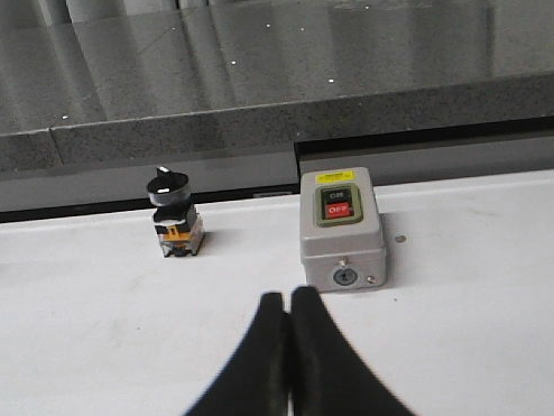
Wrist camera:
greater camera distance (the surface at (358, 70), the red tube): no red tube in view
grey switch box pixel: (342, 231)
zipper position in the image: no zipper in this image
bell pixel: not in the image
